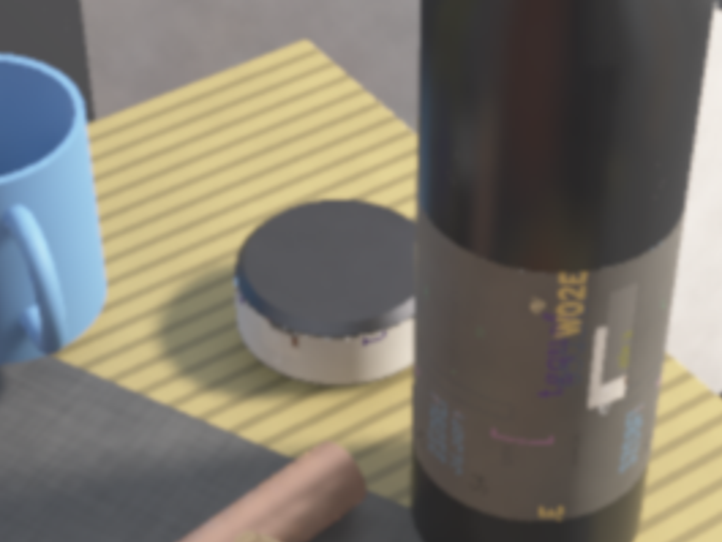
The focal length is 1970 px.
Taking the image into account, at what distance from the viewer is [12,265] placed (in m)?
0.772

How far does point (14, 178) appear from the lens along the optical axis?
747mm

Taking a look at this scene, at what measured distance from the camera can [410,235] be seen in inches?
32.03

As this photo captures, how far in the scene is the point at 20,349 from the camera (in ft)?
2.627

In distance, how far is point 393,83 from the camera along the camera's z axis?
5.925 ft

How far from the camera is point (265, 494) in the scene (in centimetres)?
71.4

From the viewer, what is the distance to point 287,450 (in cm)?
77.0

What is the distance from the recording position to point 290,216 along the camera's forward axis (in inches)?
32.40
